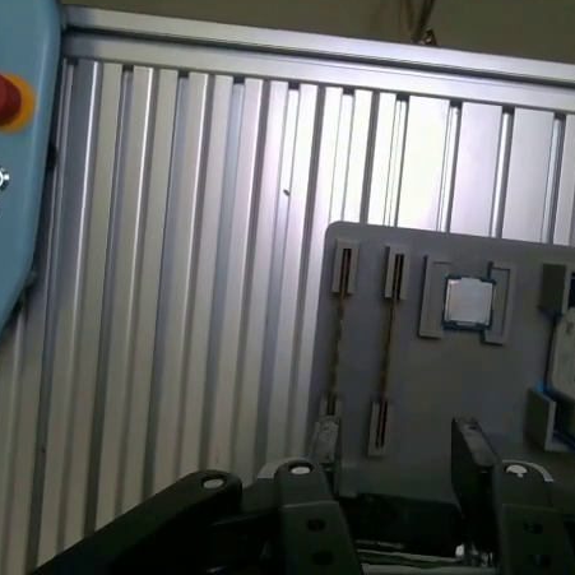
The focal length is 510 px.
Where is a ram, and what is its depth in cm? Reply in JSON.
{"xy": [384, 353], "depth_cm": 36.5}
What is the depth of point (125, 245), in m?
0.36
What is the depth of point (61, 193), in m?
0.36
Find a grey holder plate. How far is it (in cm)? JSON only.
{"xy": [462, 385], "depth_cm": 36.8}
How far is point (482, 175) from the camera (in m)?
0.37
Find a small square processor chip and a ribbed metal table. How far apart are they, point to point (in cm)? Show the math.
Small square processor chip: pixel (469, 300), depth ≈ 35.4 cm
Ribbed metal table: pixel (180, 282), depth ≈ 36.5 cm
Difference in the image plane ≈ 20.8 cm
Depth difference = 36.5 - 35.4 = 1.1 cm
Total distance = √(difference in the image plane² + depth difference²) = √(20.8² + 1.1²) = 20.8 cm
